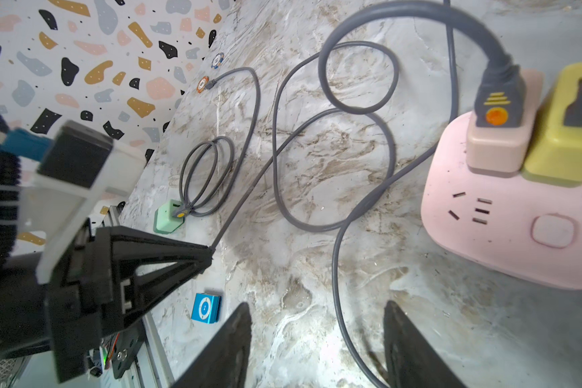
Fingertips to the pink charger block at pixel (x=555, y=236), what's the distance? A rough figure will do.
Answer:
132 millimetres
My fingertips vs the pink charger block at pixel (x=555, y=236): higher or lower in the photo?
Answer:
lower
